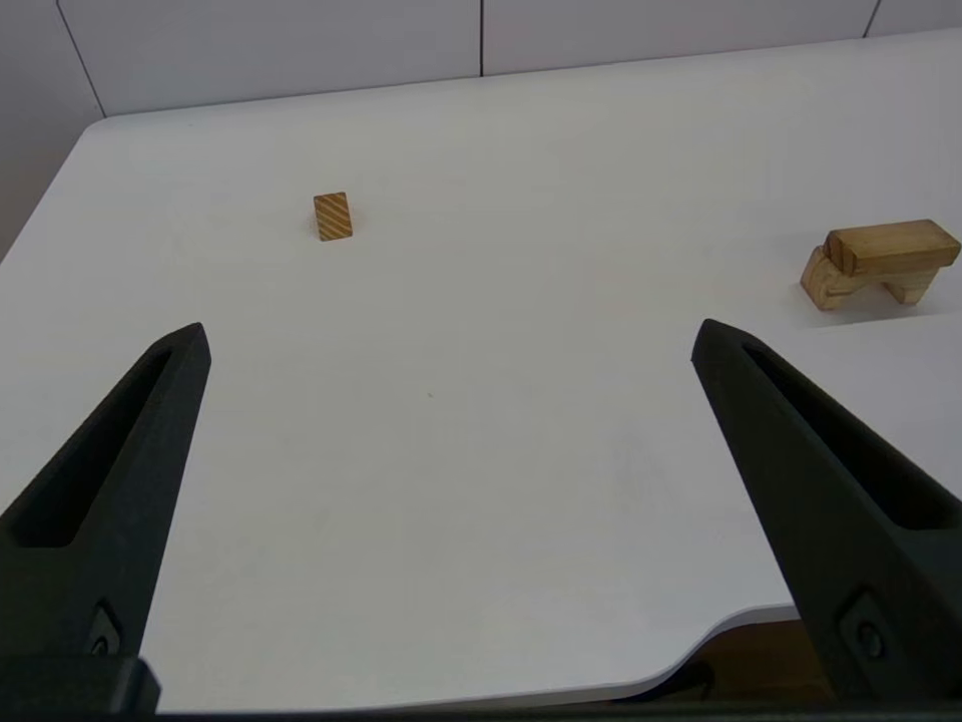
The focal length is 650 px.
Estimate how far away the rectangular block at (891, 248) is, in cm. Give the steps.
True span ≈ 3.0 cm
Opposite edges: (889, 224), (895, 274)
Apparent span = √((895 − 889)² + (274 − 224)²) = 50 px
Depth = focal length × true span ÷ apparent span = 650 × 3.0 ÷ 50 = 39.0 cm
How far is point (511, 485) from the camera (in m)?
0.329
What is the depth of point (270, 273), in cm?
46.7
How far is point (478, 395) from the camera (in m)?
0.372
